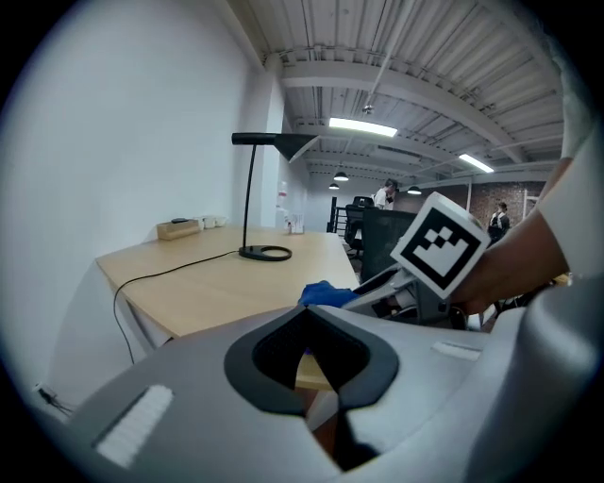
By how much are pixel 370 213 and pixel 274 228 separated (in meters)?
0.700

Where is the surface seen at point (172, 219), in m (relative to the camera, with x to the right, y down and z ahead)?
(-0.803, -0.117, 0.698)

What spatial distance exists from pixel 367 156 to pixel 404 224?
4.583 m

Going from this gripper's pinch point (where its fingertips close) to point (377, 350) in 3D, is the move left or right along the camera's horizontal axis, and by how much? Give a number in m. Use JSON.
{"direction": "right", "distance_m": 0.026}

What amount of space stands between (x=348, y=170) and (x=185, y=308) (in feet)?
17.371

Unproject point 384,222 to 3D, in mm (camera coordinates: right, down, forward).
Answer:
(441, -87, 700)

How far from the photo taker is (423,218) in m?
0.100

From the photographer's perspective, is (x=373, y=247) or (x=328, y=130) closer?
(x=373, y=247)

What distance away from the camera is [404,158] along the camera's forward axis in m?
3.293

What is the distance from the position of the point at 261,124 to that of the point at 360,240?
2.041 metres

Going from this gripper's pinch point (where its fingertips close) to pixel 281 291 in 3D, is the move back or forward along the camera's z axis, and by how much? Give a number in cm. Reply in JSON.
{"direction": "forward", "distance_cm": 22.6}

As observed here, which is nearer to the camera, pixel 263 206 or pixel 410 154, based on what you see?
pixel 263 206

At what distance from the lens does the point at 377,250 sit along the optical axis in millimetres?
674

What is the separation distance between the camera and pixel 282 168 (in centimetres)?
270.5

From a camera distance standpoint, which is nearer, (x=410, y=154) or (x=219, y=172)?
(x=219, y=172)

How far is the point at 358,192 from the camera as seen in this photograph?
463.9 cm

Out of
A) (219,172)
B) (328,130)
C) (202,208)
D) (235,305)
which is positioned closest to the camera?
(235,305)

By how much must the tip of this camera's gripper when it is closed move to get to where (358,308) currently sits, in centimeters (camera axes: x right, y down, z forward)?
(6.3, 3.6, 5.3)

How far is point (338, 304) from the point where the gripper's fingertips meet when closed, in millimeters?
108

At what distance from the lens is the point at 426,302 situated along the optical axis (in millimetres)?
101

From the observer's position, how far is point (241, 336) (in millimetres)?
65

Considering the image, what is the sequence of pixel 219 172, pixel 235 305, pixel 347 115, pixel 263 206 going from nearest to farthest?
pixel 235 305, pixel 219 172, pixel 263 206, pixel 347 115

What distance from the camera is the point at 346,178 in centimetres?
428.0

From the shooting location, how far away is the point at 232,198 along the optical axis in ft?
4.331

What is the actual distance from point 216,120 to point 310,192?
409.9 centimetres

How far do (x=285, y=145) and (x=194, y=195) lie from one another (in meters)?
0.817

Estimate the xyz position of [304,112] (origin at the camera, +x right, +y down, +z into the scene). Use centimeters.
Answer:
(4.5, -265.8, 243.8)
